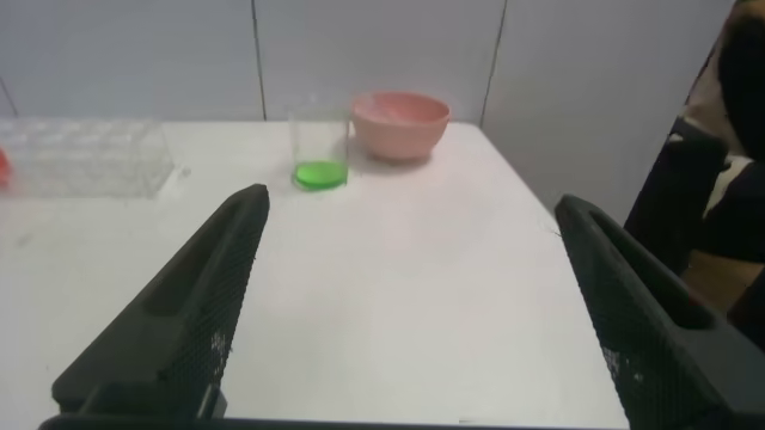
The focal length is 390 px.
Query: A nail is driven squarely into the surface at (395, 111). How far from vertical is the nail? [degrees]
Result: 61°.
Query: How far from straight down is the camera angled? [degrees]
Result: 56°.
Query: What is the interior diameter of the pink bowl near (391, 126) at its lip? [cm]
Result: 14.4 centimeters.
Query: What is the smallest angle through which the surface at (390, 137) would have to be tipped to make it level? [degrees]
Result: 70°.
